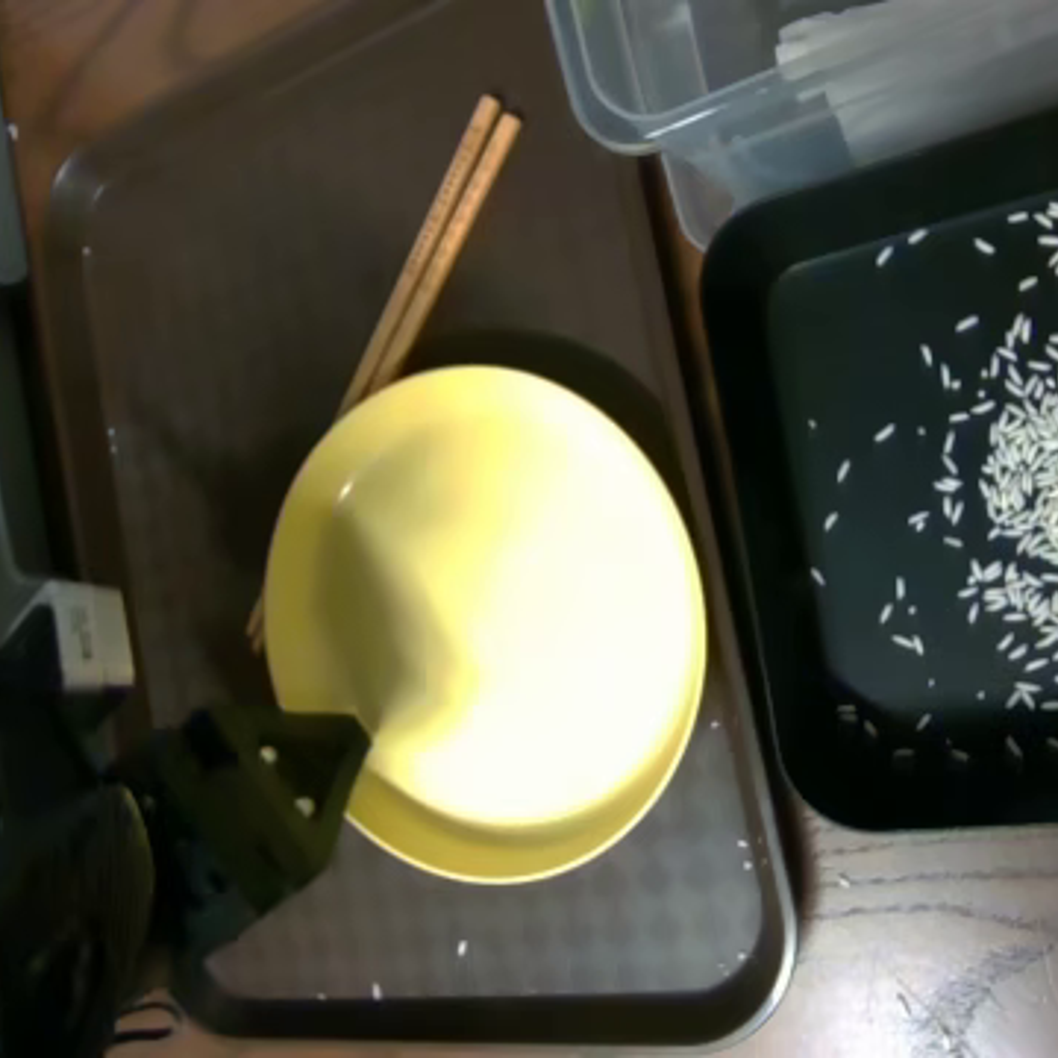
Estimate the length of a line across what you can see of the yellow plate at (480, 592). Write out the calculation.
True size ≈ 18.6 cm
Edges: (359, 405), (617, 836)
Size in pixels = √((617 - 359)² + (836 - 405)²) = 502 px
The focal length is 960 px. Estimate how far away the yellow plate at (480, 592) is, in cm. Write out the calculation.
Depth = focal length · true size / size in pixels = 960 · 18.6 / 502 = 35.6 cm
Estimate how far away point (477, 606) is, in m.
0.36
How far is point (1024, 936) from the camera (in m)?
0.29
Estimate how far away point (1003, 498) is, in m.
0.29
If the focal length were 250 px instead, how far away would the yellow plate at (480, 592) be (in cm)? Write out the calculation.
Depth = focal length · true size / size in pixels = 250 · 18.6 / 502 = 9.3 cm
